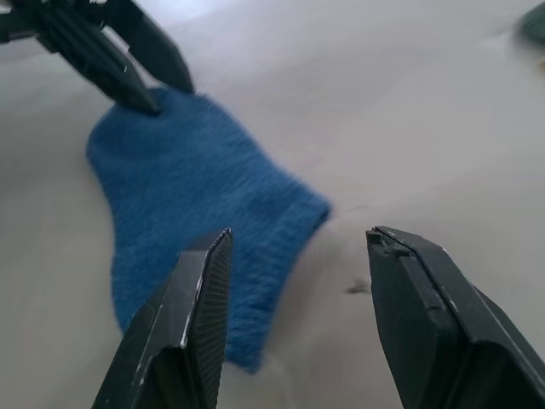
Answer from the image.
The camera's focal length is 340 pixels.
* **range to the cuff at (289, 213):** 14.8 cm
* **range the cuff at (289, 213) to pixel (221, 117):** 8.3 cm
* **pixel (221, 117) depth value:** 19.8 cm
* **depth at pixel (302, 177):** 16.4 cm
